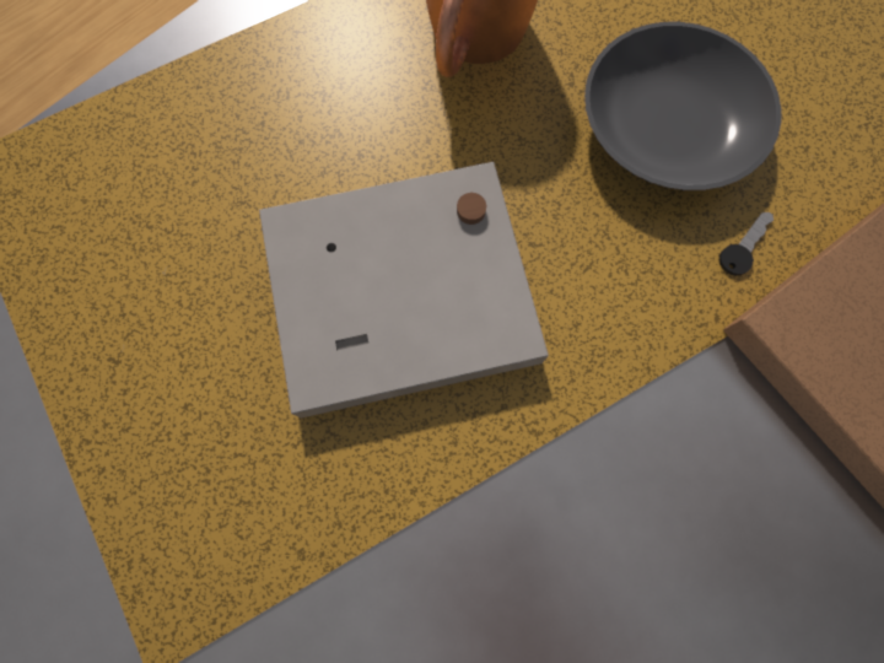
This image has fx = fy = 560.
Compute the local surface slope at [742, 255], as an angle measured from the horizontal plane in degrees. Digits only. 0
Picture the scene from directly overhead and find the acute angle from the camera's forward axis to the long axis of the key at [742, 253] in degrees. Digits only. 31
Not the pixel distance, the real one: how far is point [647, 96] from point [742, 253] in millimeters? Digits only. 116
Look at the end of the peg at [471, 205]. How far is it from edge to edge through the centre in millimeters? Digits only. 17
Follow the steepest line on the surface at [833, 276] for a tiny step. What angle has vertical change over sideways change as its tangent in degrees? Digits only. 0
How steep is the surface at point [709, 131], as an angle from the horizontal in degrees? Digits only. 0
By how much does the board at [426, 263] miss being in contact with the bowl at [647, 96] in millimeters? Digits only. 61
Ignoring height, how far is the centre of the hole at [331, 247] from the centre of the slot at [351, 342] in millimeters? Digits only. 56
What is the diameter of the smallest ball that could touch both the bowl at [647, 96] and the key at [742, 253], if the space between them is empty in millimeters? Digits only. 29
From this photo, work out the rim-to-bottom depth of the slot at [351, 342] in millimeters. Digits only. 4
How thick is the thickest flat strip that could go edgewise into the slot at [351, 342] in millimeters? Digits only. 6
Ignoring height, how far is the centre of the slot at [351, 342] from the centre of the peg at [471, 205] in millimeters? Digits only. 100
